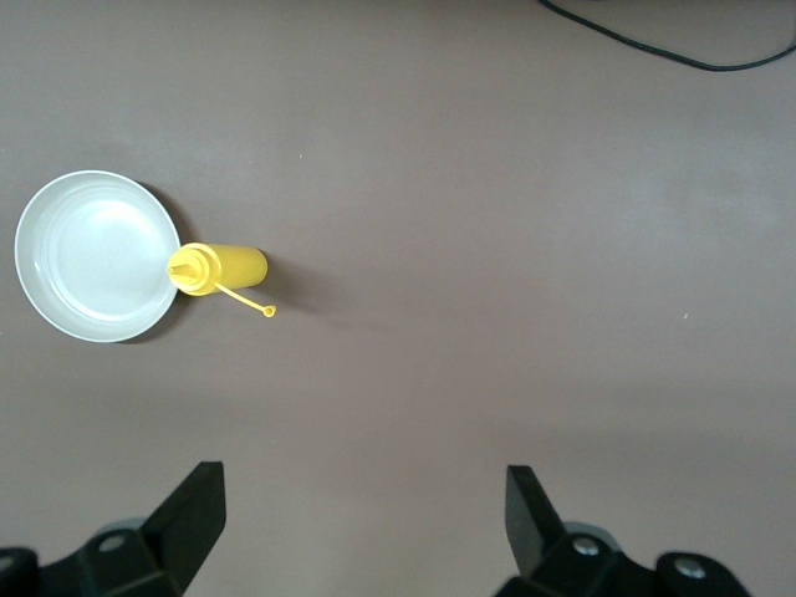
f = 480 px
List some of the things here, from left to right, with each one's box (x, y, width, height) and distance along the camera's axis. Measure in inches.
1. white plate: [15, 170, 164, 172], 22.4 in
2. yellow squeeze bottle: [168, 243, 108, 74], 16.7 in

